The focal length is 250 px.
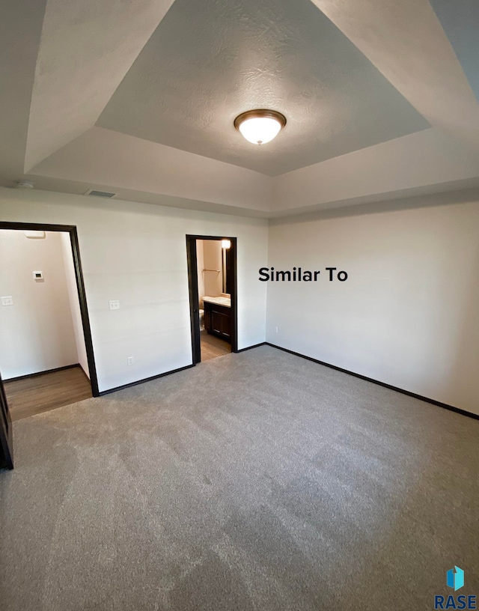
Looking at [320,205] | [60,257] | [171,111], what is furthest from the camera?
[60,257]

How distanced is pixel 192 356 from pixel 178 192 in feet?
7.96

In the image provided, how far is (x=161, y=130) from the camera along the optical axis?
6.86 feet

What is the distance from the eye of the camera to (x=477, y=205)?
2471mm

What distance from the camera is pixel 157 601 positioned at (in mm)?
1288

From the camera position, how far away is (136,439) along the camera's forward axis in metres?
2.44

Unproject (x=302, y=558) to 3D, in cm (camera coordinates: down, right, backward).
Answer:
(151, 38, -147)

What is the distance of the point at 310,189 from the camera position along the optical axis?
3.07 metres

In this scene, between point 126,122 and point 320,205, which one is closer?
point 126,122

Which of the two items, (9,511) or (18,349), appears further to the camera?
(18,349)

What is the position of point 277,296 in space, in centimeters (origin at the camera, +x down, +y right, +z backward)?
(-16, 71, -466)

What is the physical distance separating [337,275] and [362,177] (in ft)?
4.59

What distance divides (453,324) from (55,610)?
3861 mm

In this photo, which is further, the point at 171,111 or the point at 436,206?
the point at 436,206

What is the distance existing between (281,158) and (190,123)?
1.09 meters

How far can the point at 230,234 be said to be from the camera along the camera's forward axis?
13.5 feet

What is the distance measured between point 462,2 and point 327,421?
9.67ft

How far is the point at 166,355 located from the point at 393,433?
2.97m

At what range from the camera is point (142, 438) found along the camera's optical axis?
2459 mm

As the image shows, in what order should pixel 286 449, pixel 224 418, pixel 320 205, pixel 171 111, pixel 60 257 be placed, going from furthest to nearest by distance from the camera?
pixel 60 257, pixel 320 205, pixel 224 418, pixel 286 449, pixel 171 111

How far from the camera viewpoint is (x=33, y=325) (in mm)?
3713

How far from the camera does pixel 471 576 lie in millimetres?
1376

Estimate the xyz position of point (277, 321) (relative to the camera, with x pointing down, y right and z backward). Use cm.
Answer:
(31, 73, -475)
